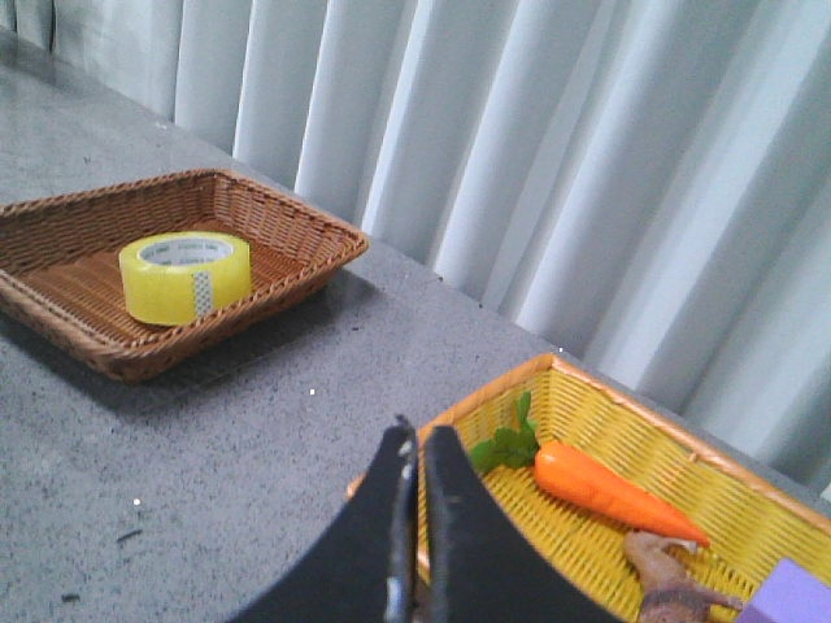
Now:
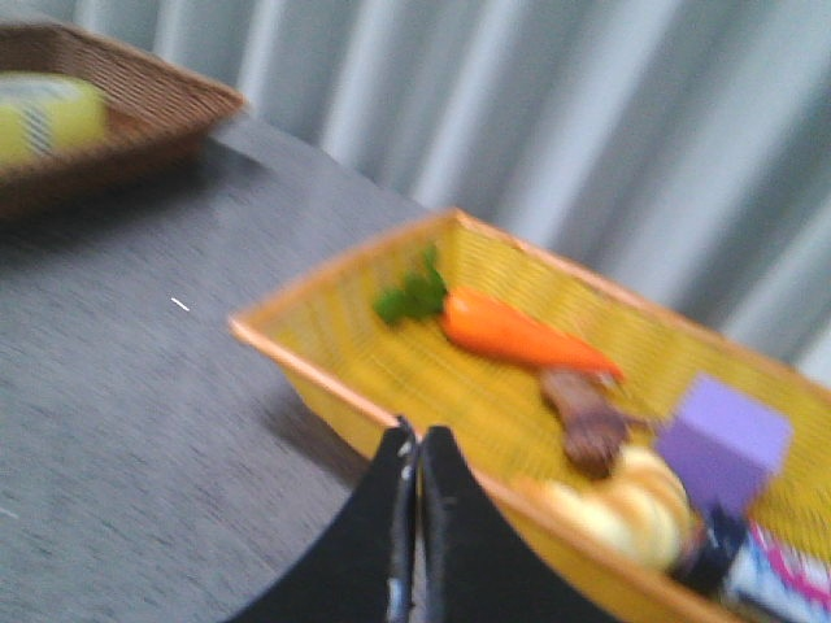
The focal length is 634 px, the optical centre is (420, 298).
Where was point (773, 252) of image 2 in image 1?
out of view
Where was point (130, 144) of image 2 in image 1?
[274, 296]
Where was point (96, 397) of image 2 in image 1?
[239, 536]
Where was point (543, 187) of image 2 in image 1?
[638, 321]
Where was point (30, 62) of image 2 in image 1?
[196, 200]
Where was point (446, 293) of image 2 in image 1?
[536, 444]
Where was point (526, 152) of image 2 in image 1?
[622, 285]
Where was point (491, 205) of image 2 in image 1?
[586, 330]
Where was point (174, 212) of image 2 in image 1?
[304, 344]
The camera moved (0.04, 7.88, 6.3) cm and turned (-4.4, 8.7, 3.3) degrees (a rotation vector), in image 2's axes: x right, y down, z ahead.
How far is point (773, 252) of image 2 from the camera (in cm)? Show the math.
In image 1: out of view, so can't triangulate
Depth by eye ≈ 64.7 cm
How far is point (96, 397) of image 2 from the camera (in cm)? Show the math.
In image 1: (239, 536)
Lens distortion: small
With the camera's turn undone = (239, 536) rotated by (4.4, -8.7, -3.3) degrees = (149, 506)
Disparity in y = 506 - 397 = 109 px
Pixels from centre = 506 - 298 = 208 px
Depth = (focal length · move down - pixels from centre · move ahead) / disparity = (634 · 7.88 - 208 · 6.3) / 109 = (4995.92 - 1310.4) / 109 = 3685.52 / 109 = 33.8 cm
